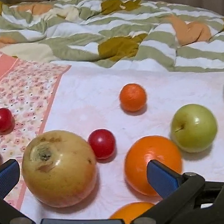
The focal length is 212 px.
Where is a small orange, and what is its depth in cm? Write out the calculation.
Pixel: (132, 97)
Endpoints: (119, 98), (147, 98)
Span in pixels = 147 − 119 = 28 px
True span ≈ 3.6 cm
Depth = focal length × true span / span in pixels = 212 × 3.6 / 28 = 27.3 cm
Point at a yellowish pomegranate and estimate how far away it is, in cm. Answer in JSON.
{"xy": [60, 167], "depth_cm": 16.7}
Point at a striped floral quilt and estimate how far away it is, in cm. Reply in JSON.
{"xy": [79, 25], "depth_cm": 82.2}
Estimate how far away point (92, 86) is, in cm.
31.8
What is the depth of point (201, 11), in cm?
98.5
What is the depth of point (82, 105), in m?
0.292
